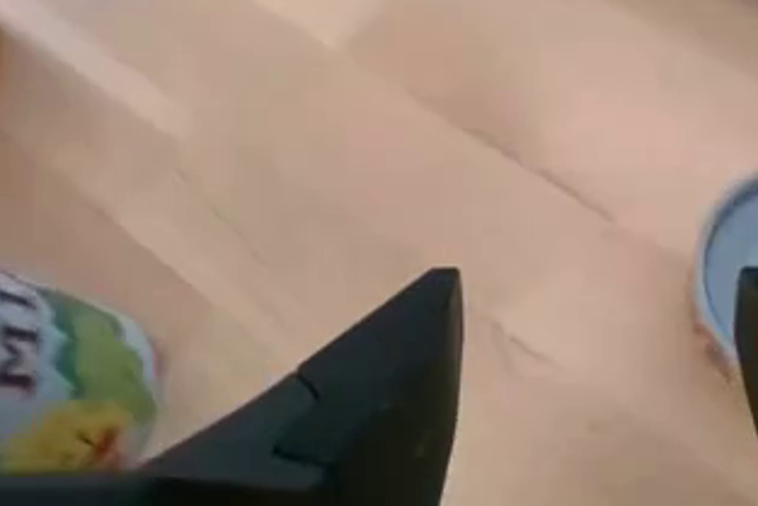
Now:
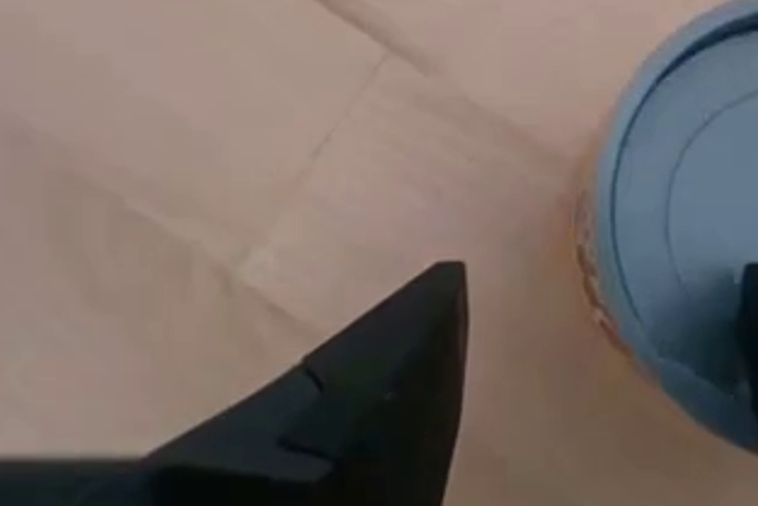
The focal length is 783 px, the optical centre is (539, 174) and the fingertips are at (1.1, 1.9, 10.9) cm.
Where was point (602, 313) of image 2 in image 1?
[705, 341]
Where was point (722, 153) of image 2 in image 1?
out of view
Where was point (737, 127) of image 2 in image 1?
out of view
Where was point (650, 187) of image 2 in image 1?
[727, 273]
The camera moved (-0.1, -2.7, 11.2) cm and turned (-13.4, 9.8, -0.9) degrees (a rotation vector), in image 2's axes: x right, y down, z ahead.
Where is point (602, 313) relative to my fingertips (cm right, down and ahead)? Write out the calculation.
In image 1: (705, 341)
Lens distortion: small
Corrected for the turn = (705, 341) rotated by (13.4, -9.8, 0.9) degrees = (565, 155)
Shift in y = 155 − 313 = -158 px
Pixels from centre = 155 − 174 = -19 px
Depth = (focal length × move down − pixels from centre × move ahead) ÷ shift = (783 × (-2.7) − (-19) × 11.2) ÷ (-158) = (-2114.1 − (-212.8)) ÷ (-158) = -1901.3 ÷ (-158) = 12.0 cm
Right of the camera = (x − centre x) × depth ÷ focal length = (602 − 539) × 12.0 ÷ 783 = 1.0 cm
Down from the camera = (y − centre y) × depth ÷ focal length = (313 − 174) × 12.0 ÷ 783 = 2.1 cm
From the fingertips = (right, down, depth) − fingertips = (1.0, 2.1, 12.0) − (1.1, 1.9, 10.9) = (-0.1, 0.2, 1.1) cm
Would closing now pinch that exact spot? maybe
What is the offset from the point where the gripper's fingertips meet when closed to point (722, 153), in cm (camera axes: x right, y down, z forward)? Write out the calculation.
In image 1: out of view, so can't triangulate
Estimated depth ≈ 10.9 cm
Right of the camera = (x − centre x) × depth ÷ focal length = (722 − 539) × 10.9 ÷ 783 = 2.5 cm
Down from the camera = (y − centre y) × depth ÷ focal length = (153 − 174) × 10.9 ÷ 783 = -0.3 cm
From the fingertips = (right, down, depth) − fingertips = (2.5, -0.3, 10.9) − (1.1, 1.9, 10.9) = (1.4, -2.2, 0.0) cm
Would closing now pinch that exact spot? no
